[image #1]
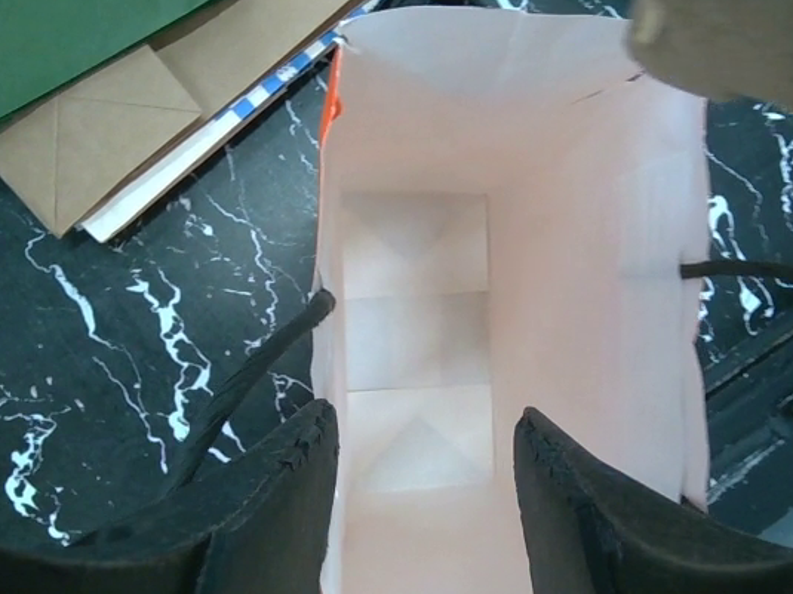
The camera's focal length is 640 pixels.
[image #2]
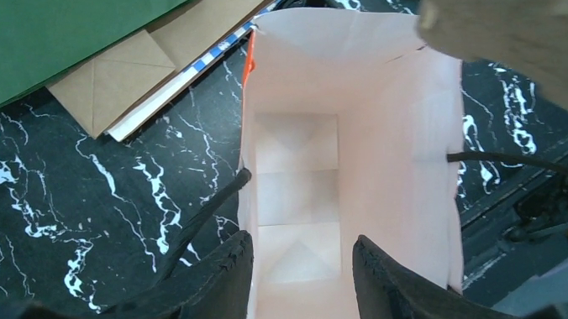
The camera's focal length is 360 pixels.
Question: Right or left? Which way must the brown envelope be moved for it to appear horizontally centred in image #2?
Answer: Right.

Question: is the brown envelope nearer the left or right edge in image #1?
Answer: Left.

